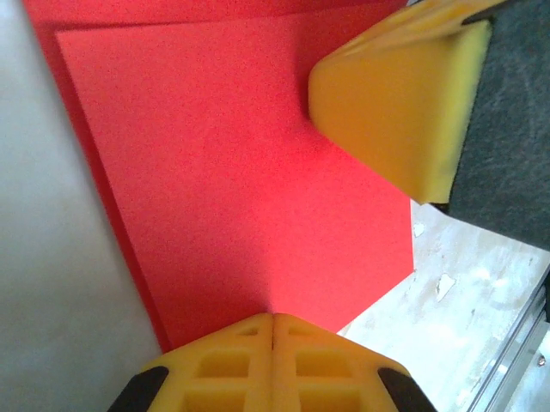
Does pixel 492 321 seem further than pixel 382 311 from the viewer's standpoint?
Yes

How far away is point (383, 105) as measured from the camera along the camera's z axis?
66mm

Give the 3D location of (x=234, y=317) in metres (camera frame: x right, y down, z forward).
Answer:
(-0.009, 0.028, 0.086)

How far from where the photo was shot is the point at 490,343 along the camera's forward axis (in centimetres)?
21.0

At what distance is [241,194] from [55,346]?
48 millimetres

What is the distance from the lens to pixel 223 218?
0.078 metres

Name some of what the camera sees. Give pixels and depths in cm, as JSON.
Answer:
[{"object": "flat red paper", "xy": [233, 172], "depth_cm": 7.8}]

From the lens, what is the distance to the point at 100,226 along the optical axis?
2.53 inches

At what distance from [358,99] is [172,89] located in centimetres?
3.8

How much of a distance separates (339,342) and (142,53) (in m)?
0.071

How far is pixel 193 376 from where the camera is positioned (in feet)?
0.205

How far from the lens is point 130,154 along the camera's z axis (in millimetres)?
63

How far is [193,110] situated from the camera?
69 millimetres

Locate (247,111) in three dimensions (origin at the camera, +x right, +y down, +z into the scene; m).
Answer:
(-0.005, -0.022, 0.077)

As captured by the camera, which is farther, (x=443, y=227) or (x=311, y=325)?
(x=443, y=227)

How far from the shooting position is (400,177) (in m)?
0.070

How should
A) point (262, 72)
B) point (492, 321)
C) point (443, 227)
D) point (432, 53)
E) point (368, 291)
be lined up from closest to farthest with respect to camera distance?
point (432, 53), point (262, 72), point (368, 291), point (443, 227), point (492, 321)
